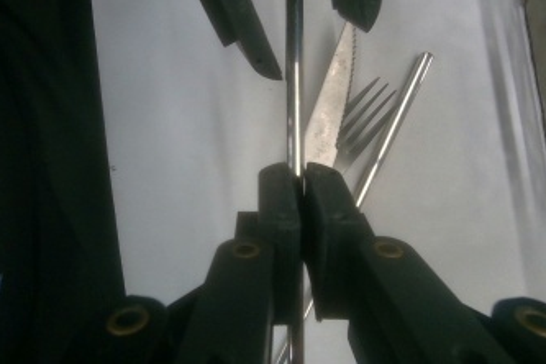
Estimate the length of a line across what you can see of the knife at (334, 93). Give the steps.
Real size ≈ 1.4 cm
Opposite edges: (321, 91), (346, 96)
Size in the image = √((346 − 321)² + (96 − 91)²) = 25 px
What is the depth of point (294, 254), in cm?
7.5
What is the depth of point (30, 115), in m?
0.239
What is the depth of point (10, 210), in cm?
21.9
